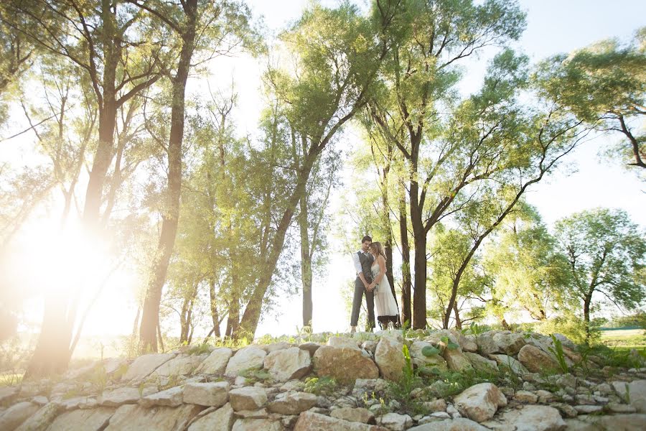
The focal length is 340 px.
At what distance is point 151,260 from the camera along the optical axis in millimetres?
8656

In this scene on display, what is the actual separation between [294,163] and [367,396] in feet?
30.0

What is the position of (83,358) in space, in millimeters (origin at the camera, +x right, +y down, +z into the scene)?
(-5178, 3098, 7418)

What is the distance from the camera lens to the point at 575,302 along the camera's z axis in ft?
59.0

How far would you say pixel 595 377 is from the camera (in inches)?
162

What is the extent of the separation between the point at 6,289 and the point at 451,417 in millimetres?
17109

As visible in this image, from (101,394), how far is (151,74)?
834 cm

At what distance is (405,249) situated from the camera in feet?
43.8

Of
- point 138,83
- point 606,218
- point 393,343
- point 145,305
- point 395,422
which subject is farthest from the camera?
point 606,218

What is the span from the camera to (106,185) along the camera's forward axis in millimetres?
9836

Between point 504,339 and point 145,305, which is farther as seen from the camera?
point 145,305

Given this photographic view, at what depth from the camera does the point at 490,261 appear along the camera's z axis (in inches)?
781

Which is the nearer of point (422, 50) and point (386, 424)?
point (386, 424)

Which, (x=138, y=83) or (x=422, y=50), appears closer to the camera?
(x=138, y=83)

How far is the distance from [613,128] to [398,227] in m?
9.77

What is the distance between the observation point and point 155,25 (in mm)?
9375

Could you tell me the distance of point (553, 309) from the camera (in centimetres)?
1827

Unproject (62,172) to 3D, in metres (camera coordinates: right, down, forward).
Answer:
(-8.39, -1.40, 11.03)

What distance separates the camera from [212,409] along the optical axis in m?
3.77

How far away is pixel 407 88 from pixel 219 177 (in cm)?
766

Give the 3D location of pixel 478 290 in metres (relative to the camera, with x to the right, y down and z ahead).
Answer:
(8.71, 4.20, 19.22)

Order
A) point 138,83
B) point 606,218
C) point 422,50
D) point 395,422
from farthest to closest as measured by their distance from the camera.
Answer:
point 606,218
point 422,50
point 138,83
point 395,422

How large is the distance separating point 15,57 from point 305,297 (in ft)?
43.5
